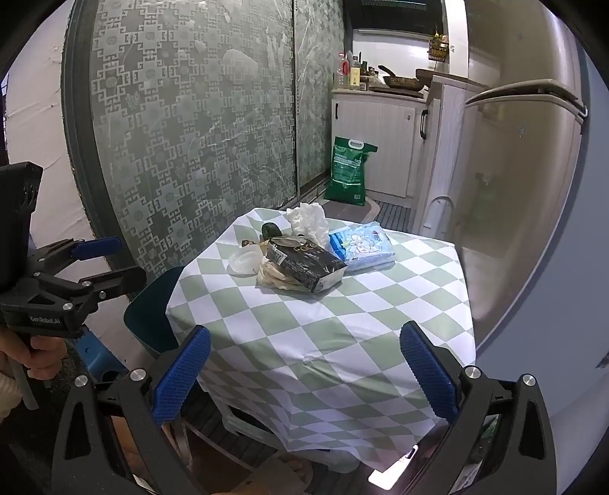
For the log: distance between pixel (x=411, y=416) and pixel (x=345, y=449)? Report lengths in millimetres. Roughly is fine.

about 128 millimeters

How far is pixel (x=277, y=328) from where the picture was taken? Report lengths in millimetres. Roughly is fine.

about 193 millimeters

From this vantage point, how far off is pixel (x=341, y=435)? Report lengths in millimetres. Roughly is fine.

about 204 millimeters

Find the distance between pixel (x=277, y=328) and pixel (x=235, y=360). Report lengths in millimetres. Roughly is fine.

about 56 millimeters

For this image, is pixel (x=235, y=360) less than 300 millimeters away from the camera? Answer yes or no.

yes

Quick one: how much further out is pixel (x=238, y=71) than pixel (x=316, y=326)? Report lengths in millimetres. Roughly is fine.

about 394 millimeters

